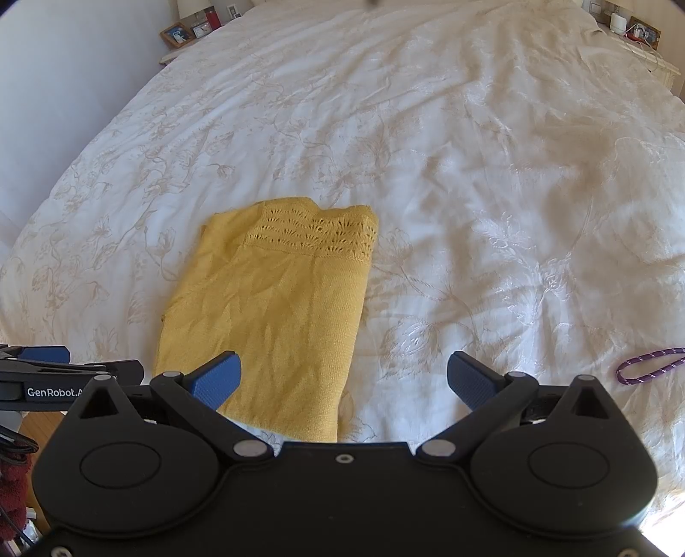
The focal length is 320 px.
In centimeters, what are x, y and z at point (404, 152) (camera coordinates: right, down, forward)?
(7.6, -17.0, 39.4)

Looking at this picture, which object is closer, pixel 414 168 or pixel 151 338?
pixel 151 338

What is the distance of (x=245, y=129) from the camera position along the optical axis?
19.36 inches

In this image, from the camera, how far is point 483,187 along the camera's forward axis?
1.134 feet

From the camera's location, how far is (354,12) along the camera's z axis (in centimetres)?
75.5

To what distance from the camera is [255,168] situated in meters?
0.44

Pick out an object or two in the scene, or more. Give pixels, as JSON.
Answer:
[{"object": "openwork lace band", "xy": [317, 233]}]

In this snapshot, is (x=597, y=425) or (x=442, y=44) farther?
(x=442, y=44)

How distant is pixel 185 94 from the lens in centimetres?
64.1

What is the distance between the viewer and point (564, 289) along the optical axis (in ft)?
0.85

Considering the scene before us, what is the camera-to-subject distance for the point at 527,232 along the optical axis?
12.09 inches

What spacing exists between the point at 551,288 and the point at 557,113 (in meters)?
0.33

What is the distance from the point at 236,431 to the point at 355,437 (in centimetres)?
20.9

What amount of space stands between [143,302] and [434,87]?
559 millimetres

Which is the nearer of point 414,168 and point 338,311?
point 338,311

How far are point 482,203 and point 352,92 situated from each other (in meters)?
0.32

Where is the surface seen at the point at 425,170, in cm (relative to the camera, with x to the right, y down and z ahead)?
(9.7, -13.7, 37.3)

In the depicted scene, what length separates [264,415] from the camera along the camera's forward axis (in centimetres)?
25.0
